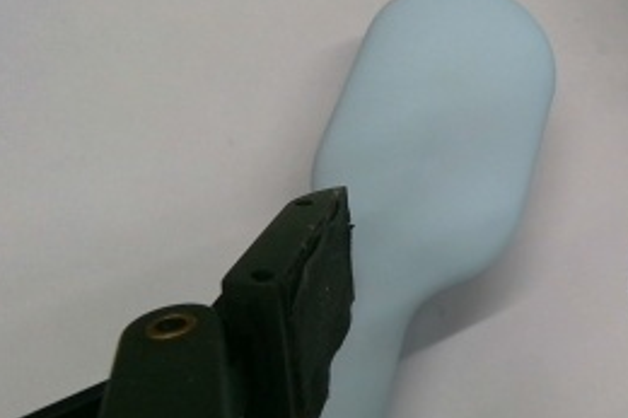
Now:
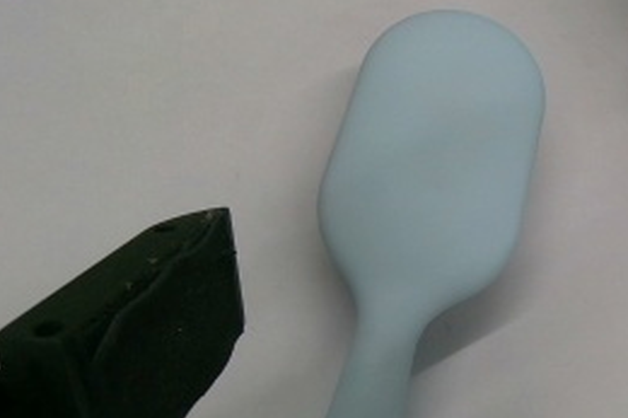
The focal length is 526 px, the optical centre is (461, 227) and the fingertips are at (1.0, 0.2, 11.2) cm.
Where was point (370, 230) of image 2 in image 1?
[366, 204]
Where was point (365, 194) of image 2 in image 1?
[363, 167]
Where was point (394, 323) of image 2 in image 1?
[388, 301]
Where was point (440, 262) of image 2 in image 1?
[438, 241]
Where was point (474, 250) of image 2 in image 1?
[473, 231]
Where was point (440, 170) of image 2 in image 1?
[442, 147]
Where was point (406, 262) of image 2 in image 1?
[402, 239]
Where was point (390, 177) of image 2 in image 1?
[389, 151]
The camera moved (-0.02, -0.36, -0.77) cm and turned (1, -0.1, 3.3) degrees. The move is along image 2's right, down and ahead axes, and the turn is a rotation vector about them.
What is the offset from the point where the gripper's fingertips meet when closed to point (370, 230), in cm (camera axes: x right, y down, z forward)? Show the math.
In image 1: (366, 204)
Lens distortion: small
Without the rotation = (366, 204) rotated by (-1, 0.1, -3.3) degrees = (366, 219)
Shift in y = 219 - 230 = -11 px
Pixels from centre = 219 - 227 = -8 px
Depth = (focal length * move down - pixels from centre * move ahead) / shift = (526 * (-0.36) - (-8) * (-0.77)) / (-11) = (-189.36 - 6.16) / (-11) = -195.52 / (-11) = 17.8 cm
Right of the camera = (x - centre x) * depth / focal length = (370 - 461) * 17.8 / 526 = -3.1 cm
Down from the camera = (y - centre y) * depth / focal length = (230 - 227) * 17.8 / 526 = 0.1 cm
From the fingertips = (right, down, depth) - fingertips = (-3.1, 0.1, 17.8) - (1.0, 0.2, 11.2) = (-4.1, -0.1, 6.6) cm
Between the fingers? no
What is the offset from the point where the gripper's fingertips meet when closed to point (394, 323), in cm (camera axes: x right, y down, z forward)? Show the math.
In image 1: (388, 301)
Lens distortion: small
Without the rotation = (388, 301) rotated by (-1, 0.1, -3.3) degrees = (393, 314)
Shift in y = 314 - 323 = -9 px, too small to triangulate
Depth by eye ≈ 16.8 cm
Right of the camera = (x - centre x) * depth / focal length = (394 - 461) * 16.8 / 526 = -2.1 cm
Down from the camera = (y - centre y) * depth / focal length = (323 - 227) * 16.8 / 526 = 3.1 cm
From the fingertips = (right, down, depth) - fingertips = (-2.1, 3.1, 16.8) - (1.0, 0.2, 11.2) = (-3.1, 2.9, 5.6) cm
Between the fingers? no
